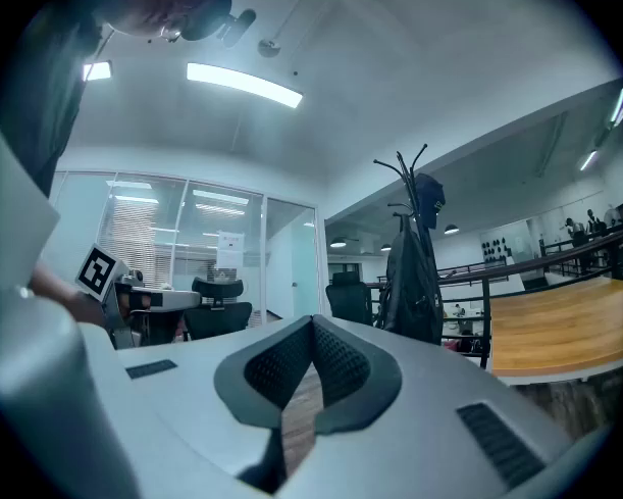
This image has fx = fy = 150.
1. i need the depth for the surface at (x=348, y=180)
Around 2.31 meters.
2. i need the depth for the surface at (x=310, y=209)
Around 2.65 meters.
3. i need the depth for the surface at (x=399, y=284)
Around 0.49 meters.
4. i need the depth for the surface at (x=345, y=99)
Around 1.66 meters.
5. i need the depth for the surface at (x=320, y=171)
Around 2.85 meters.
6. i need the depth for the surface at (x=262, y=260)
Around 1.97 meters.
